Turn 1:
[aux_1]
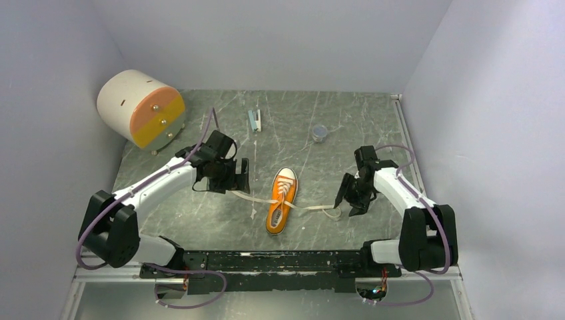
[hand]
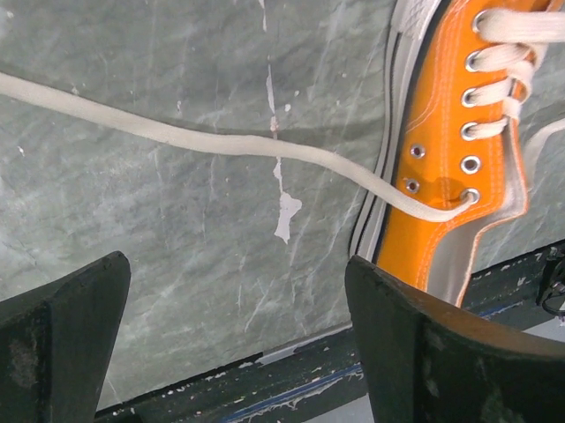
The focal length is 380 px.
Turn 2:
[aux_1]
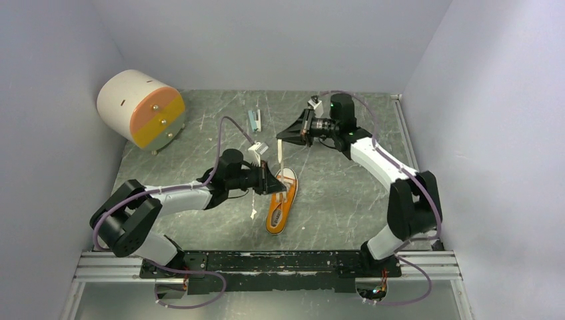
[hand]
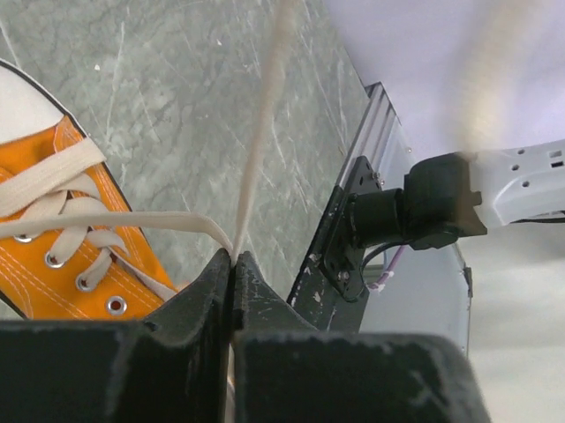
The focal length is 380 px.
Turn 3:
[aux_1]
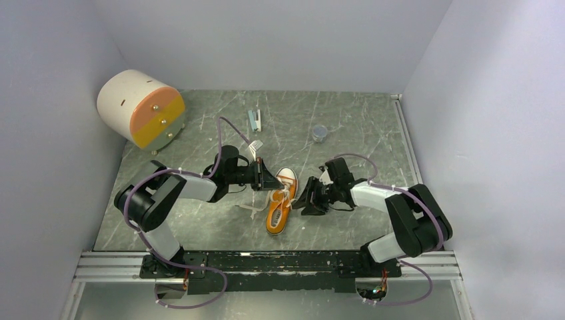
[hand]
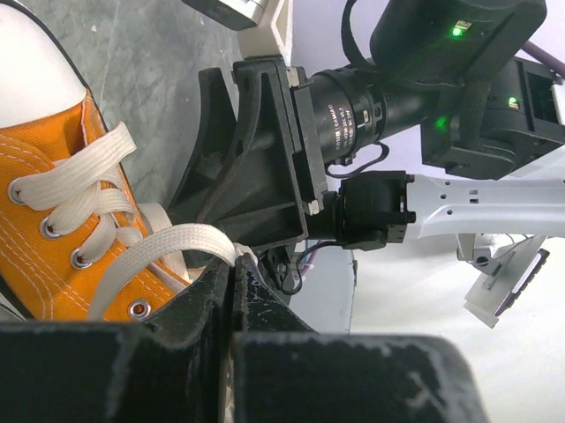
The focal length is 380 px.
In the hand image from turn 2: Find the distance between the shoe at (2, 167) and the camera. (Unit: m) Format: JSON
{"value_m": 0.149}
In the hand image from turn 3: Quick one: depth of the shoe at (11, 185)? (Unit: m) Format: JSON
{"value_m": 0.118}
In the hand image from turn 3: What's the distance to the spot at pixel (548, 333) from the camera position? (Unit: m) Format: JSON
{"value_m": 1.337}
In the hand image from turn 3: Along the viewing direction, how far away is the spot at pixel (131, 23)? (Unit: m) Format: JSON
{"value_m": 0.239}
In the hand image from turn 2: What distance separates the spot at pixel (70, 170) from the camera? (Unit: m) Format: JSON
{"value_m": 0.161}
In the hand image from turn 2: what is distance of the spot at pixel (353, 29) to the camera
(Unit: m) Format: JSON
{"value_m": 0.598}
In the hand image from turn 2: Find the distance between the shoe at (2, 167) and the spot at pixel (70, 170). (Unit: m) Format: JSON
{"value_m": 0.026}
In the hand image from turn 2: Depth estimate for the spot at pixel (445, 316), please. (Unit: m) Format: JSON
{"value_m": 0.739}
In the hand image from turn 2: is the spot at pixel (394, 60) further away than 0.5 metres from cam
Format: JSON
{"value": true}
